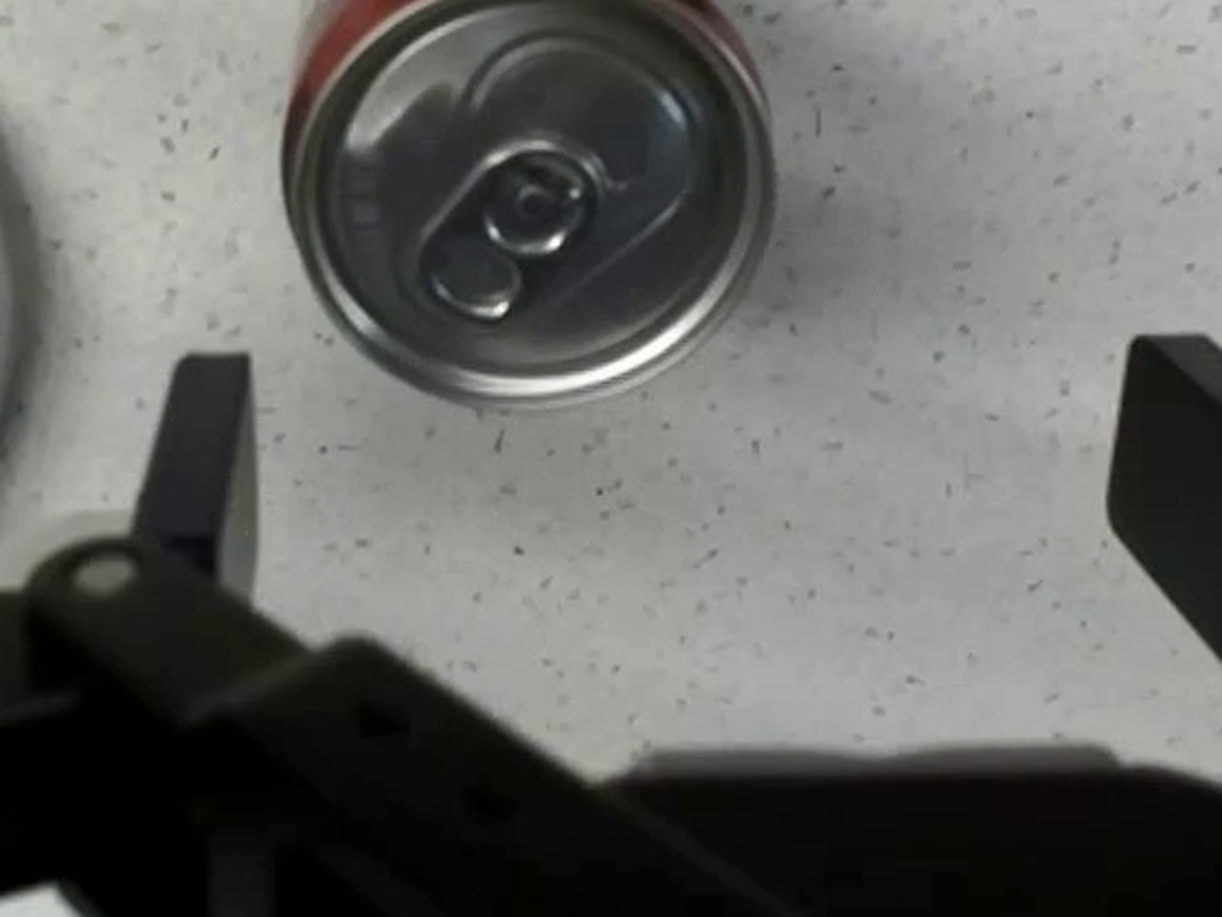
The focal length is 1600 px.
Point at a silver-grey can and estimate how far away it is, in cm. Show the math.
Location: (521, 117)
Endpoints: (295, 64), (767, 130)
Apparent size = √((767 − 295)² + (130 − 64)²) = 477 px
Actual size ≈ 5.3 cm
Distance from the camera = focal length × actual size ÷ apparent size = 1600 × 5.3 ÷ 477 = 17.8 cm
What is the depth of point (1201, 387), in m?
0.144
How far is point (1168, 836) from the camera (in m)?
0.088
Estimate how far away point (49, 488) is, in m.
0.318
